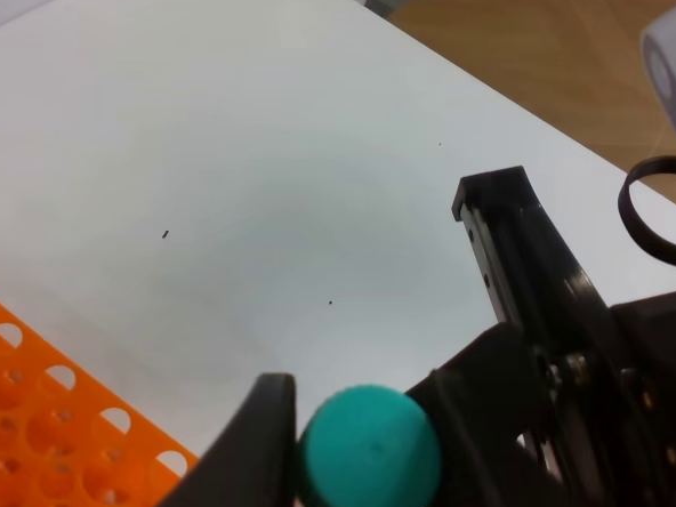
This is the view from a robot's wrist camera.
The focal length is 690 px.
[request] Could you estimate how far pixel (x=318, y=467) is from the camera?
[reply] 0.092 meters
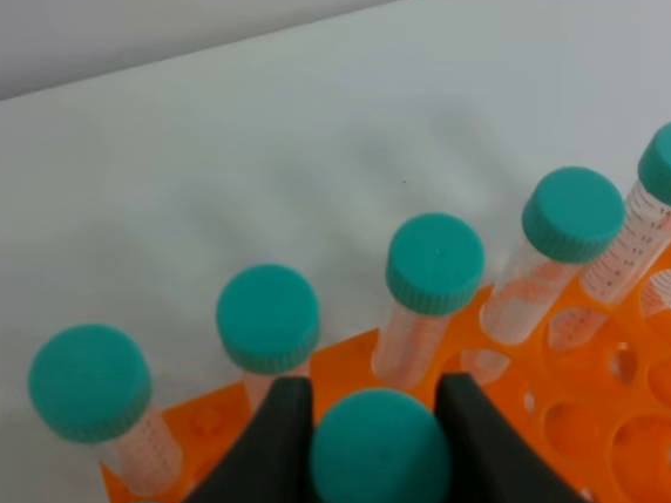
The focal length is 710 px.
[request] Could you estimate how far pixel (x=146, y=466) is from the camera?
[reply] 0.159 meters
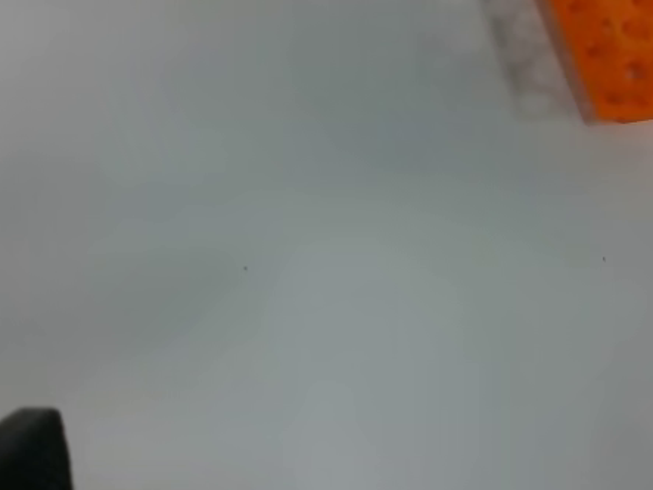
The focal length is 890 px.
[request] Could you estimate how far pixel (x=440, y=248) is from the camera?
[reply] 0.422 meters
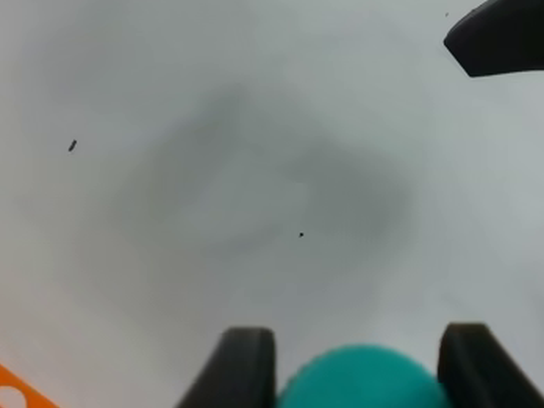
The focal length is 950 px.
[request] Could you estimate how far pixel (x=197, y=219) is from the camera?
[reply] 0.435 meters
